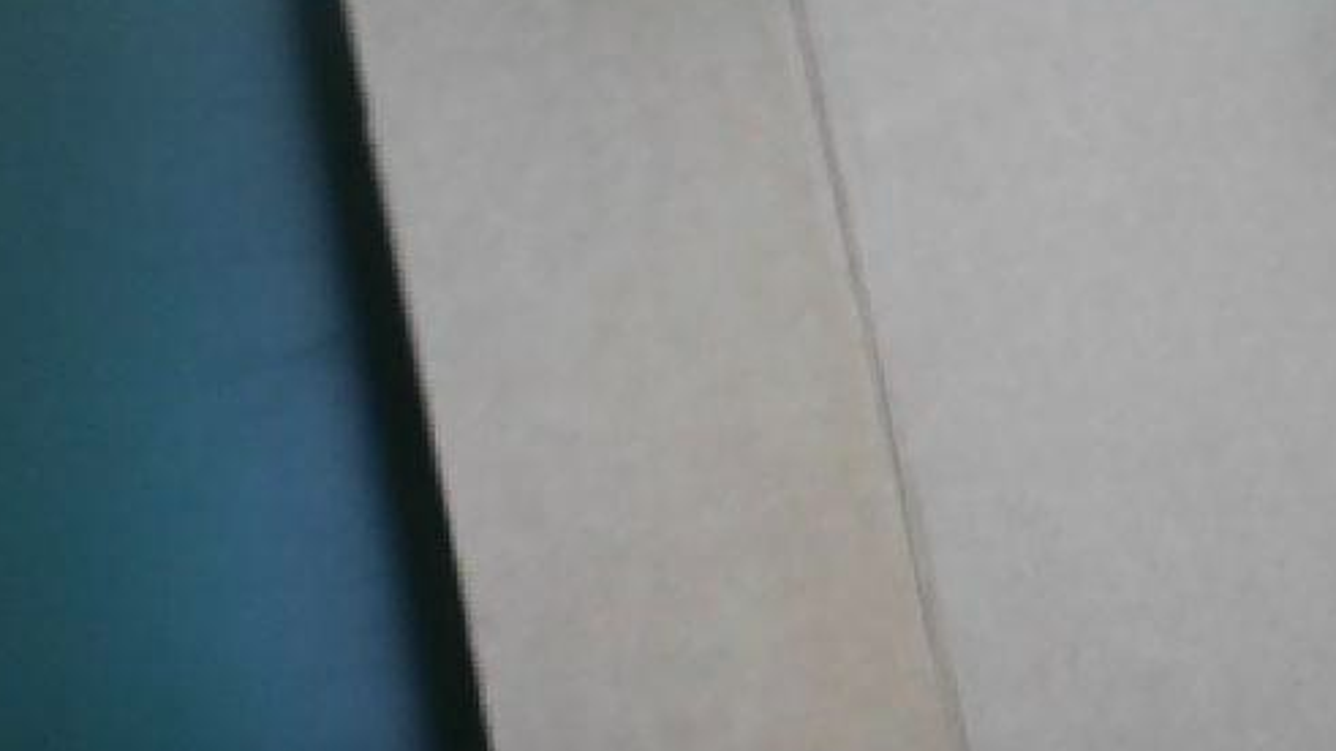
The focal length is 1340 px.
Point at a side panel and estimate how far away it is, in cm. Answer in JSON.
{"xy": [744, 591], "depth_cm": 24.8}
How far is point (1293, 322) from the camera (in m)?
0.319
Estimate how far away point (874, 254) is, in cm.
27.2
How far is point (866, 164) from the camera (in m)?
0.275
